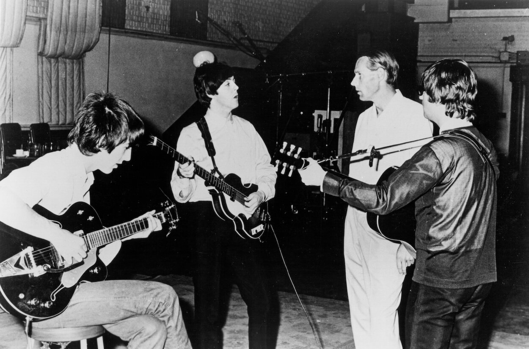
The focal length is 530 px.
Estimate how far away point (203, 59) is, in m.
5.10
